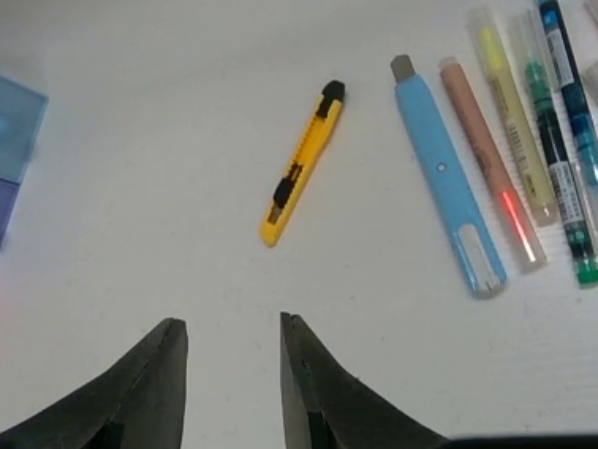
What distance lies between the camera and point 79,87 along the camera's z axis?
47.6 centimetres

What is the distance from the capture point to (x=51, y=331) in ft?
1.443

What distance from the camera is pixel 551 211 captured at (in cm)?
30.6

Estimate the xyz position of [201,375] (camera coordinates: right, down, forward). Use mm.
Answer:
(-60, 93, 377)

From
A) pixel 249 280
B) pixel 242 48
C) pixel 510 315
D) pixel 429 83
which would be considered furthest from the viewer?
pixel 242 48

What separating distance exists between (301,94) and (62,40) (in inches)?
9.11

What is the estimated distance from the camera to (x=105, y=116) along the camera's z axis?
1.501 ft

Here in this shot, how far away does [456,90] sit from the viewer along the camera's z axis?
1.103 feet

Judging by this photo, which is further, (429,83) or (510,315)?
(429,83)

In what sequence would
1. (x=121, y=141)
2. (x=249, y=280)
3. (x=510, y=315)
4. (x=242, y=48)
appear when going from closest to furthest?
(x=510, y=315), (x=249, y=280), (x=242, y=48), (x=121, y=141)

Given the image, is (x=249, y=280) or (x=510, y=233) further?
(x=249, y=280)

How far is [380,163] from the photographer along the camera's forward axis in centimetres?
35.4

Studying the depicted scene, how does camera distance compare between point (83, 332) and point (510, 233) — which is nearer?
point (510, 233)

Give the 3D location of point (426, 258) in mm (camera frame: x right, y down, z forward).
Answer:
(66, 18, 333)

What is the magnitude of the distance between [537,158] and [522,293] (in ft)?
0.215

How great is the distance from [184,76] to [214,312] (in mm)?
166

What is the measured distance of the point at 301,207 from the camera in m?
0.370

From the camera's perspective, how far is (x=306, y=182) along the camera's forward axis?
0.372m

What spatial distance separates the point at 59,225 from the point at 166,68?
0.464ft

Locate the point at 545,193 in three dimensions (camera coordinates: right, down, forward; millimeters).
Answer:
(117, -14, 307)

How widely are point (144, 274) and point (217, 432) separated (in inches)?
4.56

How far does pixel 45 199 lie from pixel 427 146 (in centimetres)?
29.6

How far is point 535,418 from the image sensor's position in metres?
0.294
